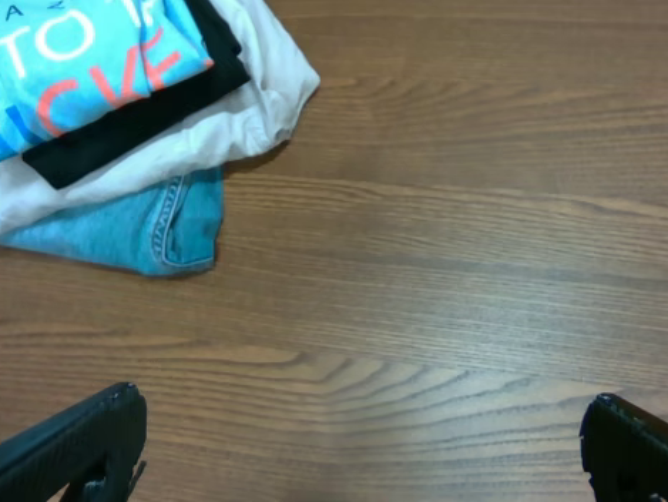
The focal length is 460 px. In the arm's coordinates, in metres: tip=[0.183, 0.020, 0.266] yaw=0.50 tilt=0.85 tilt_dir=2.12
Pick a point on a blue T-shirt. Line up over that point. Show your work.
Blue T-shirt: pixel (54, 53)
Spot straight below the gripper: (383, 430)
Gap right in the image ≈ -0.220 m
Gap up in the image ≈ 0.233 m
Image right, in the arm's axes = (cos(yaw), sin(yaw)) = (cos(0.50), sin(0.50)) = (0.878, 0.479)
Image up, in the arm's axes = (-sin(yaw), cos(yaw)) = (-0.479, 0.878)
Move = gap right × image right + gap up × image up = -0.220 × (0.878, 0.479) + 0.233 × (-0.479, 0.878) = (-0.305, 0.099) m
New position = tip + move = (0.183, 0.020) + (-0.305, 0.099) = (-0.122, 0.119) m
Length of the move = √((-0.305)² + 0.099²) = 0.321 m
Already lined up (within 0.02 m)? 0.321 ≥ 0.02, so no
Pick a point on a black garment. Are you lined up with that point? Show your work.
Black garment: pixel (79, 151)
Spot straight below the gripper: (383, 430)
Gap right in the image ≈ -0.234 m
Gap up in the image ≈ 0.197 m
Image right, in the arm's axes = (cos(yaw), sin(yaw)) = (cos(0.50), sin(0.50)) = (0.878, 0.479)
Image up, in the arm's axes = (-sin(yaw), cos(yaw)) = (-0.479, 0.878)
Move = gap right × image right + gap up × image up = -0.234 × (0.878, 0.479) + 0.197 × (-0.479, 0.878) = (-0.300, 0.061) m
New position = tip + move = (0.183, 0.020) + (-0.300, 0.061) = (-0.117, 0.081) m
Length of the move = √((-0.300)² + 0.061²) = 0.306 m
Lined up (within 0.02 m)? 0.306 ≥ 0.02, so no
